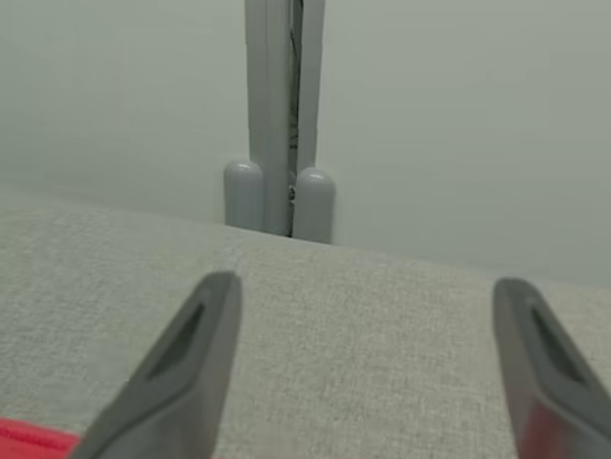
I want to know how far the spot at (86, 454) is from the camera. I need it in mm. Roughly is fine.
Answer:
72 mm.
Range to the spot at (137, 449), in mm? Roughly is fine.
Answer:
73 mm.
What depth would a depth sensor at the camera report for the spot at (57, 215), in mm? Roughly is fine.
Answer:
351 mm.
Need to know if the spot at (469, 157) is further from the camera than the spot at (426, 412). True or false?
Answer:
True.
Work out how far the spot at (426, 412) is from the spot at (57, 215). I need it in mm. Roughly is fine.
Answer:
223 mm.
